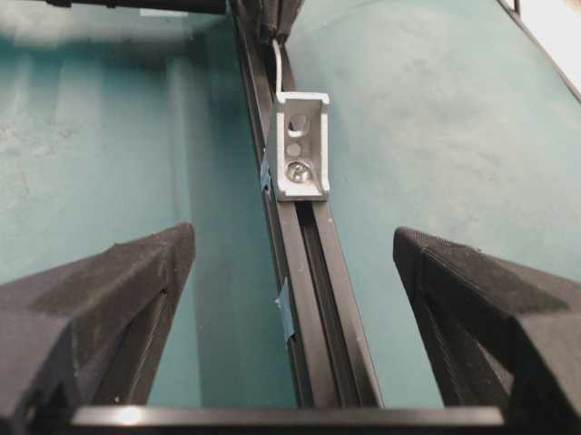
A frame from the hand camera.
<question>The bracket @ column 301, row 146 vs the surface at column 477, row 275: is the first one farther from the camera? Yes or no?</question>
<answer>Yes.</answer>
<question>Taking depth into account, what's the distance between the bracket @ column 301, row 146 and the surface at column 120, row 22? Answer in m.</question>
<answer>Approximately 0.184 metres.</answer>
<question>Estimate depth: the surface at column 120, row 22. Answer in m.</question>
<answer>About 0.337 metres from the camera.</answer>
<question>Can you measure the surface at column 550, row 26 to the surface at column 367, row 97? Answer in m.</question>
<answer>I get 0.192 metres.</answer>
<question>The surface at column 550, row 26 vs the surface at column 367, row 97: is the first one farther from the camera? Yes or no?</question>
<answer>Yes.</answer>
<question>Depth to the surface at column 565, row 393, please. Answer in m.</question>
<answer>About 0.086 metres.</answer>
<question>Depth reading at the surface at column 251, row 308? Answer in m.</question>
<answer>0.215 metres from the camera.</answer>
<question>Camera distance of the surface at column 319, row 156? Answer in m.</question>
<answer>Maybe 0.207 metres.</answer>
